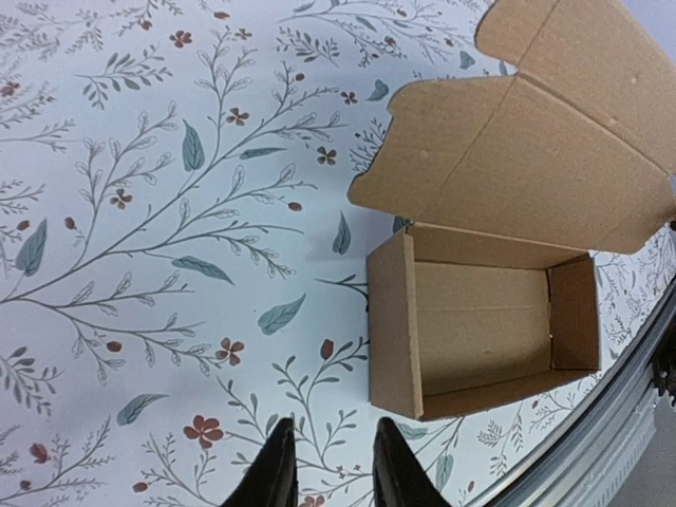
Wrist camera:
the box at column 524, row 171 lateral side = Right.
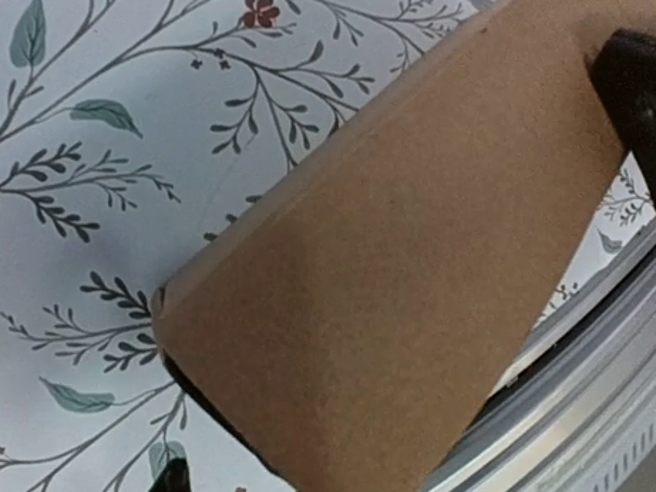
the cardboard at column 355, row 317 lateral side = Right.
